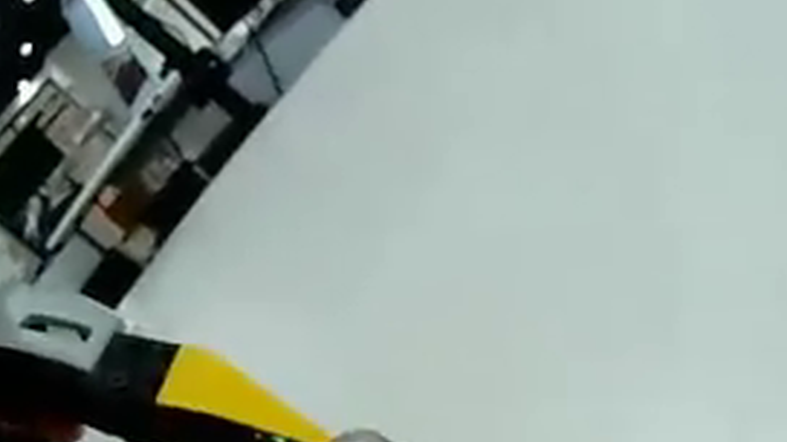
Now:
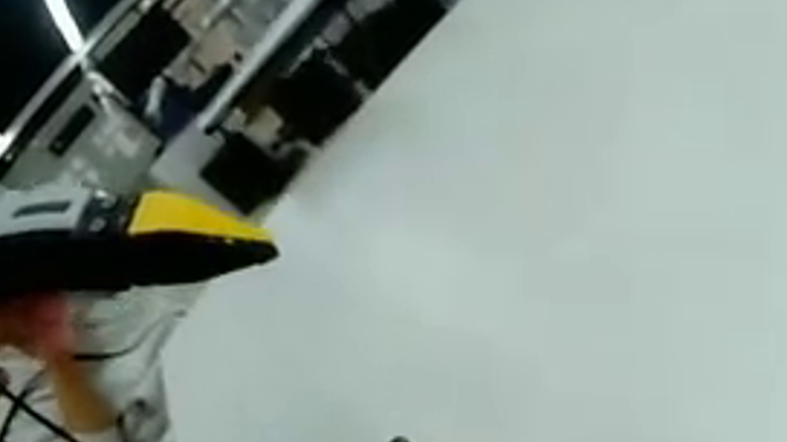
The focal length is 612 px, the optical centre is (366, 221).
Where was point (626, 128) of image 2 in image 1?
[340, 214]
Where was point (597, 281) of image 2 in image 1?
[295, 334]
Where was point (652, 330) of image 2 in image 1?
[319, 363]
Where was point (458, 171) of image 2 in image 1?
[235, 264]
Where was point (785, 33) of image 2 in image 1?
[463, 116]
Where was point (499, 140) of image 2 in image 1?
[264, 235]
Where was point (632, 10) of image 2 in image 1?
[374, 112]
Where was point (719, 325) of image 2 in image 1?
[357, 352]
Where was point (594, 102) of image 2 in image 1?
[327, 196]
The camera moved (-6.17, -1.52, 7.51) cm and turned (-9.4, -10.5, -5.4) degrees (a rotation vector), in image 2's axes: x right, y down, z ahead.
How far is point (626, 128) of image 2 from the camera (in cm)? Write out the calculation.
Match in image 1: (340, 214)
Lens distortion: too large to triangulate
Estimated depth ≈ 24.0 cm
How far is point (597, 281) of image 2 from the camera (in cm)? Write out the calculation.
Match in image 1: (295, 334)
Lens distortion: too large to triangulate
Estimated depth ≈ 19.4 cm
